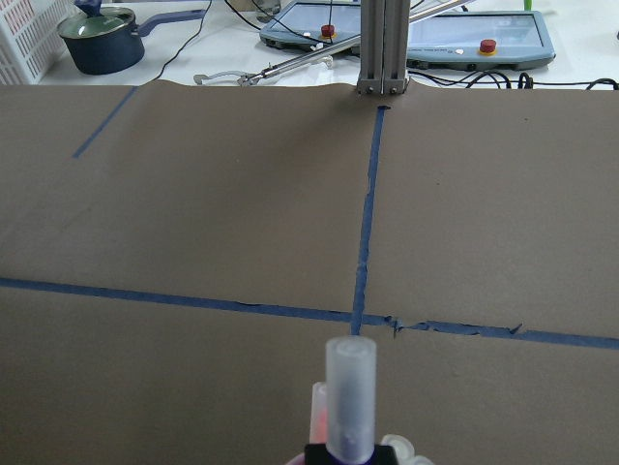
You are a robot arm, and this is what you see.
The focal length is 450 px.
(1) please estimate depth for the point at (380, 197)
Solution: about 19.5 inches
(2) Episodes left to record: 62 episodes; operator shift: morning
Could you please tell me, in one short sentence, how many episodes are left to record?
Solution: There are 62 episodes left to record.
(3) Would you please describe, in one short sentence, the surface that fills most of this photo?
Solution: It is a flat brown surface marked with strips of blue tape.
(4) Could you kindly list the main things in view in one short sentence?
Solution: I can see a pot, part of a white basket, two panels with red buttons, a metal post, cables, blue tape and a translucent whitish cylinder.
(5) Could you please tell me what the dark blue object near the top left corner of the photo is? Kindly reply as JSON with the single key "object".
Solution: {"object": "cooking pot with a lid"}
